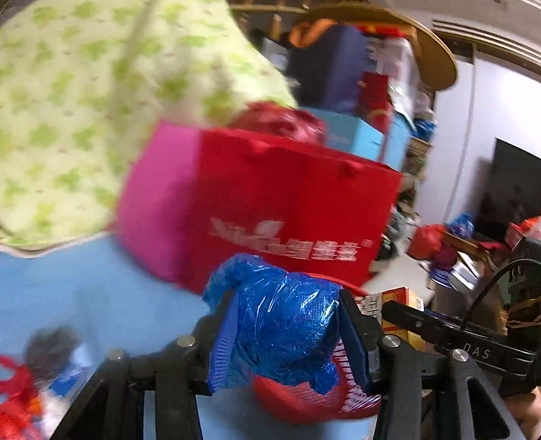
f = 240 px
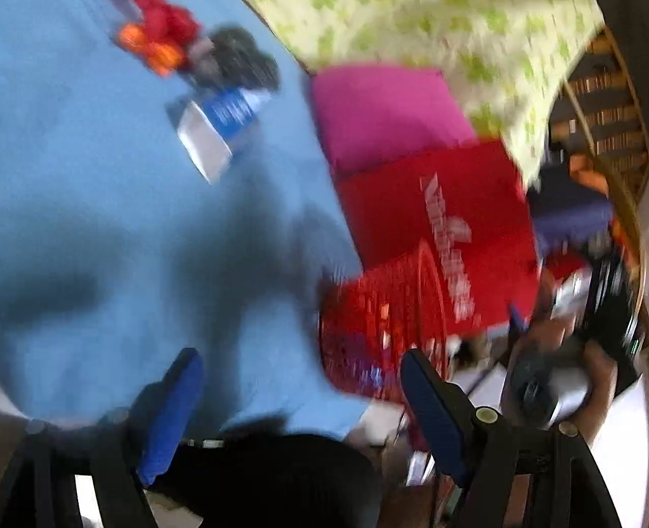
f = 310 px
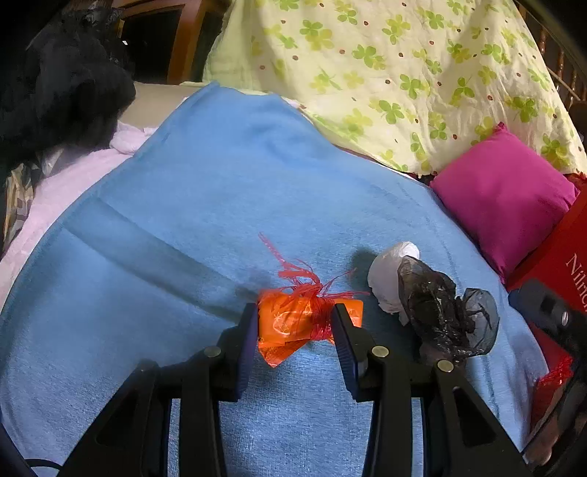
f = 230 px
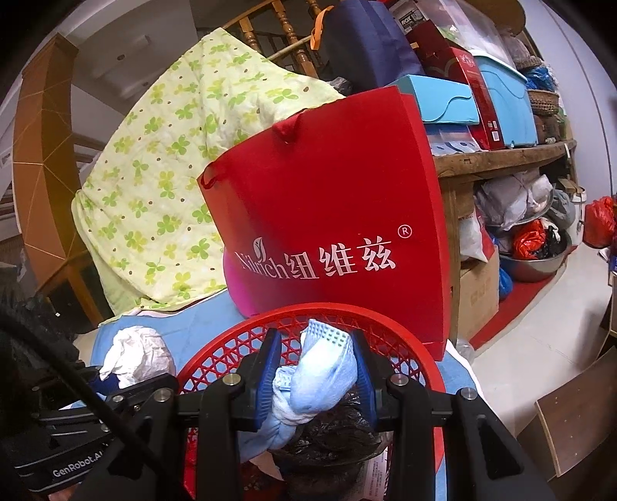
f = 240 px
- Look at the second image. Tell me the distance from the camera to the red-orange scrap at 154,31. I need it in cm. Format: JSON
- {"result_cm": 19.1}
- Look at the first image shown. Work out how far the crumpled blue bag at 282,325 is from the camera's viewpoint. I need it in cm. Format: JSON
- {"result_cm": 10.3}
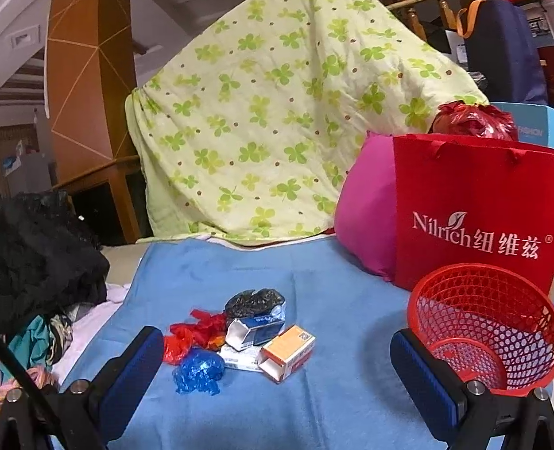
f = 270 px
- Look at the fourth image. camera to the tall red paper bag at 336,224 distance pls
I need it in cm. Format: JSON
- {"result_cm": 22.9}
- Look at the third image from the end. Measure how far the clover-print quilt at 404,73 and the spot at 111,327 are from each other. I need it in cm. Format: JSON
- {"result_cm": 99.6}
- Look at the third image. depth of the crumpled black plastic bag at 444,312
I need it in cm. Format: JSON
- {"result_cm": 13.4}
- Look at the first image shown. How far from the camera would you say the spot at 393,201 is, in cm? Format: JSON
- {"result_cm": 37.3}
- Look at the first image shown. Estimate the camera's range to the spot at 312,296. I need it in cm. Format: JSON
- {"result_cm": 11.1}
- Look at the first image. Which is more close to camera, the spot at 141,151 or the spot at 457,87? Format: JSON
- {"result": "spot at 141,151"}
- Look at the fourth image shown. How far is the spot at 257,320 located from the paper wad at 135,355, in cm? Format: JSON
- {"result_cm": 15.1}
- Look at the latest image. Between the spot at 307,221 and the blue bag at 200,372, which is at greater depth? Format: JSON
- {"result": "spot at 307,221"}
